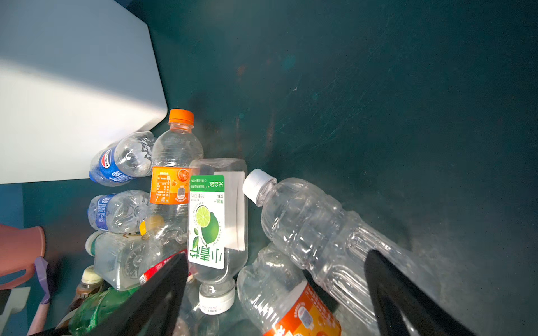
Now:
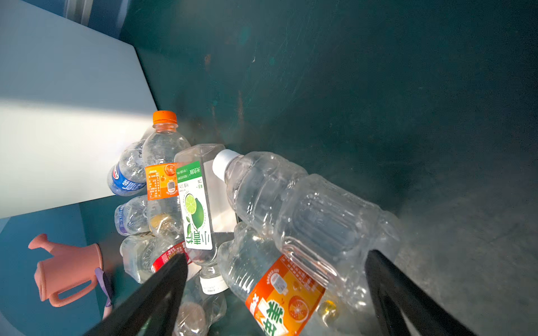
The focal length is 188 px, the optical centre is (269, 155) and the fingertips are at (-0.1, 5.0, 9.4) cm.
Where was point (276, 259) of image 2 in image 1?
[301, 292]
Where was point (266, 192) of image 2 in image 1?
[311, 225]
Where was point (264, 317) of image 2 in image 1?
out of view
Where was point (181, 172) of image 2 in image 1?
[198, 181]
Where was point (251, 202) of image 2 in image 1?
[294, 231]
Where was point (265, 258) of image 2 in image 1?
[292, 289]
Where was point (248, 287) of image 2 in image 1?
[273, 318]
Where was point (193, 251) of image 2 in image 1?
[197, 267]
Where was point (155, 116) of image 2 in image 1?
[172, 114]
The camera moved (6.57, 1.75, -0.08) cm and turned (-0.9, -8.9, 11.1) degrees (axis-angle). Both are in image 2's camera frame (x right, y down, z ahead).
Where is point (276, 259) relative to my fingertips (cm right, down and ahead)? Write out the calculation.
In image 1: (301, 292)
Lens distortion: small
Without the rotation = (301, 292) rotated by (0.9, 8.9, -11.1) degrees = (358, 282)
Shift in x = 358 − 276 = 82 px
Pixels from centre = 358 − 269 = 89 px
Depth = (focal length × move right − pixels from centre × move ahead) ÷ shift = (188 × 6.57 − 89 × (-0.08)) ÷ 82 = (1235.16 − (-7.12)) ÷ 82 = 1242.28 ÷ 82 = 15.1 cm
Right of the camera ≈ 0.5 cm
Down from the camera ≈ 7.8 cm
From the fingertips = (right, down, depth) − fingertips = (0.5, 7.8, 15.1) − (-0.1, 5.0, 9.4) = (0.6, 2.8, 5.7) cm
Between the fingers? no
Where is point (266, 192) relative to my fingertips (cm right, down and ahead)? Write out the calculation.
In image 1: (311, 225)
Lens distortion: small
Without the rotation = (311, 225) rotated by (0.9, 8.9, -11.1) degrees = (356, 213)
Shift in x = 356 − 266 = 90 px
Pixels from centre = 356 − 269 = 87 px
Depth = (focal length × move right − pixels from centre × move ahead) ÷ shift = (188 × 6.57 − 87 × (-0.08)) ÷ 90 = (1235.16 − (-6.96)) ÷ 90 = 1242.12 ÷ 90 = 13.8 cm
Right of the camera = (x − centre x) × depth ÷ focal length = (266 − 269) × 13.8 ÷ 188 = -0.2 cm
Down from the camera = (y − centre y) × depth ÷ focal length = (192 − 155) × 13.8 ÷ 188 = 2.7 cm
From the fingertips = (right, down, depth) − fingertips = (-0.2, 2.7, 13.8) − (-0.1, 5.0, 9.4) = (-0.1, -2.3, 4.4) cm
Between the fingers? no
